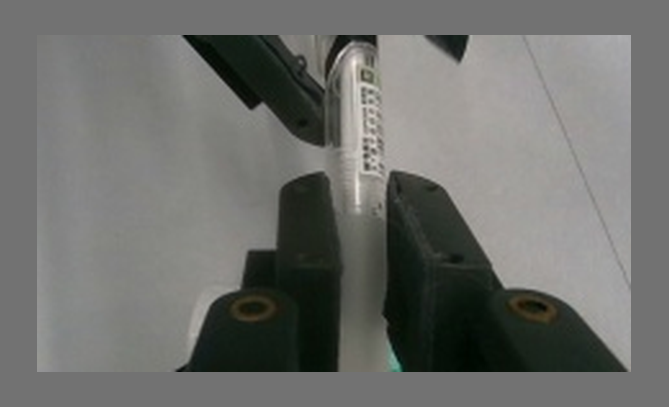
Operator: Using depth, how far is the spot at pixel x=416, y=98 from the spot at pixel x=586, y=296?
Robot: 8.1 centimeters.
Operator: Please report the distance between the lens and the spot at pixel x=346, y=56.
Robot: 9.6 centimeters.
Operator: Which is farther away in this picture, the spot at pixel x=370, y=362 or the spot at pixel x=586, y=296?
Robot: The spot at pixel x=586, y=296.
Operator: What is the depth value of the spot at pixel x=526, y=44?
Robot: 19.3 centimeters.
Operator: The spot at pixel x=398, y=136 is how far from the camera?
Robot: 18.6 centimeters.
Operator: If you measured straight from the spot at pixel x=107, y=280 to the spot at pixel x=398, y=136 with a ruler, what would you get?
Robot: 10.5 centimeters.
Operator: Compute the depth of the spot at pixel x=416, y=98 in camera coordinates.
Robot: 19.0 centimeters.
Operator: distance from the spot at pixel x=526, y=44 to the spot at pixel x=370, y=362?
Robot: 14.3 centimeters.
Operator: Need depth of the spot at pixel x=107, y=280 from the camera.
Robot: 17.5 centimeters.
